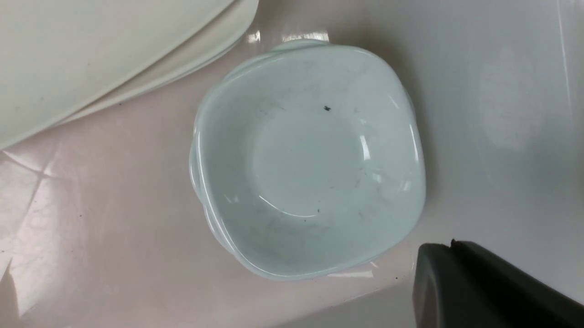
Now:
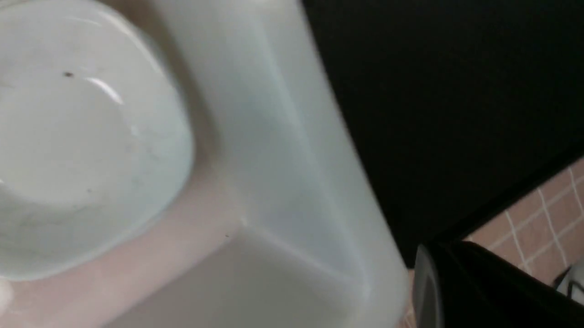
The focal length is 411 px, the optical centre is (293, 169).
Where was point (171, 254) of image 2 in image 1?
[349, 277]
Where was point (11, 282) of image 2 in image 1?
[221, 267]
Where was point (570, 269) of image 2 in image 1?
out of view
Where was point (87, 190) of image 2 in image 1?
[316, 210]
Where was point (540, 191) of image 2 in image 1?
out of view
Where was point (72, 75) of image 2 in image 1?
[330, 110]
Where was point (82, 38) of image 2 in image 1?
[355, 84]
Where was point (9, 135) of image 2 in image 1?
[269, 150]
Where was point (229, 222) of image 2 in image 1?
[403, 262]
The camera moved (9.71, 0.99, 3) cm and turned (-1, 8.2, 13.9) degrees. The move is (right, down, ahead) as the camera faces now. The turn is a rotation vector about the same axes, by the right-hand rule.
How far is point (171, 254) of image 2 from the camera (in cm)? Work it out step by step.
In image 1: (349, 277)
Lens distortion: small
Without the rotation = (349, 277) rotated by (1, -8.2, -13.9) degrees = (313, 259)
Parallax in x = 313 - 171 = 142 px
Pixels from centre = 313 - 293 = 20 px
Depth = (focal length · move right - pixels from centre · move ahead) / parallax = (411 · 9.71 - 20 · 3) / 142 = (3990.81 - 60) / 142 = 3930.81 / 142 = 27.7 cm
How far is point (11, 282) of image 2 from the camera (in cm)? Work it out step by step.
In image 1: (221, 267)
Lens distortion: small
Without the rotation = (221, 267) rotated by (1, -8.2, -13.9) degrees = (185, 285)
Parallax in x = 185 - 11 = 174 px
Pixels from centre = 185 - 293 = -108 px
Depth = (focal length · move right - pixels from centre · move ahead) / parallax = (411 · 9.71 - (-108) · 3) / 174 = (3990.81 - (-324)) / 174 = 4314.81 / 174 = 24.8 cm
